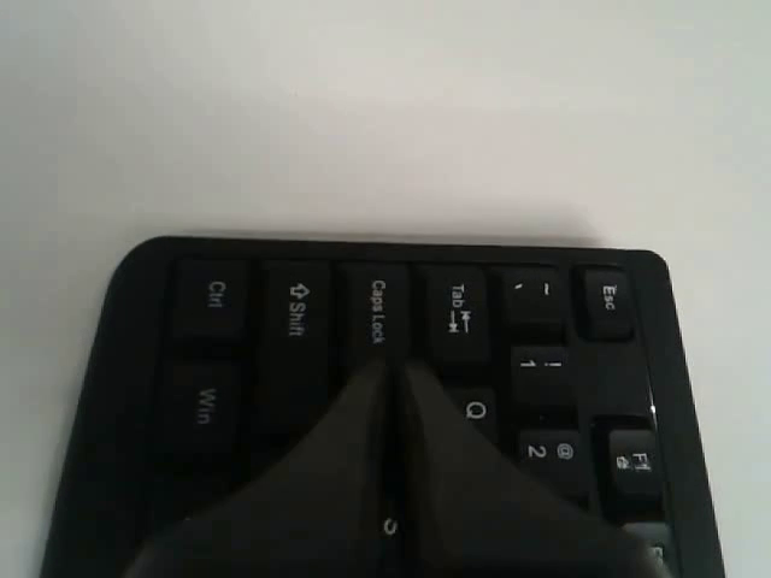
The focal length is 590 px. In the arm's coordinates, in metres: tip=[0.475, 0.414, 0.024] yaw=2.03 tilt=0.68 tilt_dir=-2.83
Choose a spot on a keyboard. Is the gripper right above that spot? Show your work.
Keyboard: pixel (240, 313)
Going straight down, the gripper lands at: (375, 436)
Error right in the image: about -0.033 m
Error up in the image: about 0.025 m
Image right, in the arm's axes = (cos(yaw), sin(yaw)) = (cos(2.03), sin(2.03)) = (-0.443, 0.896)
Image up, in the arm's axes = (-sin(yaw), cos(yaw)) = (-0.896, -0.443)
Move = error right * image right + error up * image up = -0.033 * (-0.443, 0.896) + 0.025 * (-0.896, -0.443) = (-0.008, -0.041) m
Goal = tip + move = (0.475, 0.414) + (-0.008, -0.041) = (0.467, 0.373) m
Length of the move = sqrt((-0.008)^2 + (-0.041)^2) = 0.042 m
Lined up (within 0.02 m)? 0.042 >= 0.02, so no
